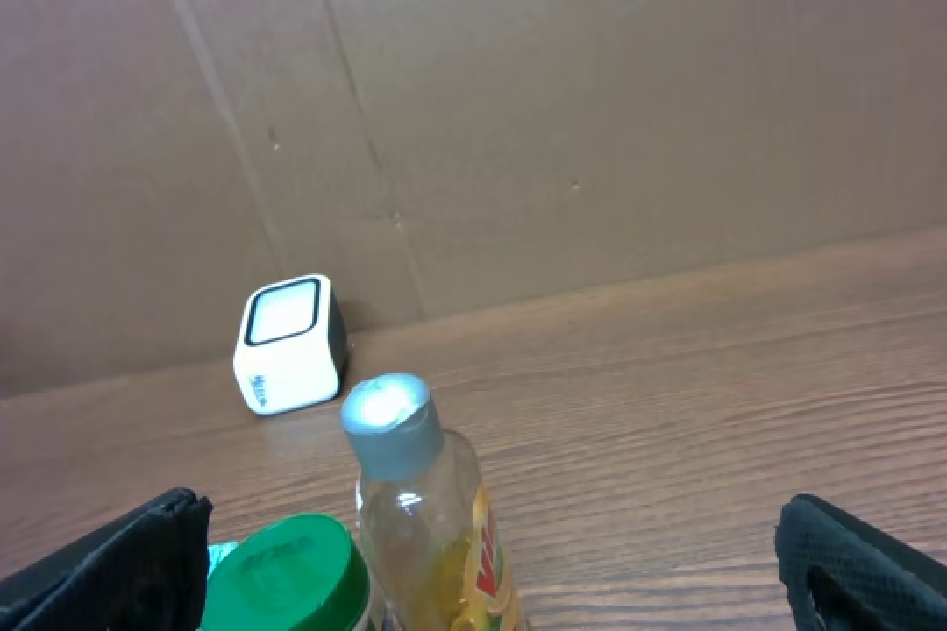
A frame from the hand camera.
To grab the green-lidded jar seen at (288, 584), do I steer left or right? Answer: left
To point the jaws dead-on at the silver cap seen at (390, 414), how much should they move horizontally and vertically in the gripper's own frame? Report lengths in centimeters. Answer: 3.8 cm left, 3.5 cm down
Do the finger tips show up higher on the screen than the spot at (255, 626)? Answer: yes
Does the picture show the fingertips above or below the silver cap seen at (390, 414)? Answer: below
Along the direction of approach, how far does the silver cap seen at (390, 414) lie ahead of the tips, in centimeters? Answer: 8.2 cm
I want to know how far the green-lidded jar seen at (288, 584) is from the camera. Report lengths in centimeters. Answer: 23.3 cm
